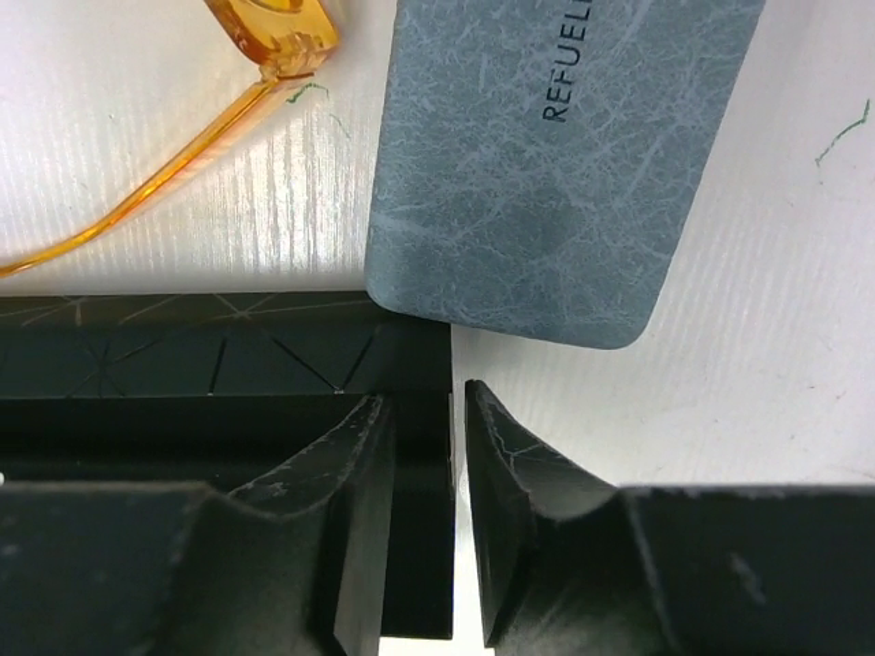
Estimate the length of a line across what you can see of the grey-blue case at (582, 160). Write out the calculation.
Actual size ≈ 6.3 cm
Edges: (382, 134), (699, 176)
Size in pixels = √((699 − 382)² + (176 − 134)²) = 320 px
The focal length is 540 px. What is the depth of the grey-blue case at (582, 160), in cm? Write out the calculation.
Distance = focal length × actual size / size in pixels = 540 × 6.3 / 320 = 10.6 cm
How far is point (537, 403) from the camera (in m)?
0.165
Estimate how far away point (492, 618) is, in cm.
9.0
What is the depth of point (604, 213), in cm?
10.8
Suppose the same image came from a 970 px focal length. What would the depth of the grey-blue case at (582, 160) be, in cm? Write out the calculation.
Distance = focal length × actual size / size in pixels = 970 × 6.3 / 320 = 19.1 cm
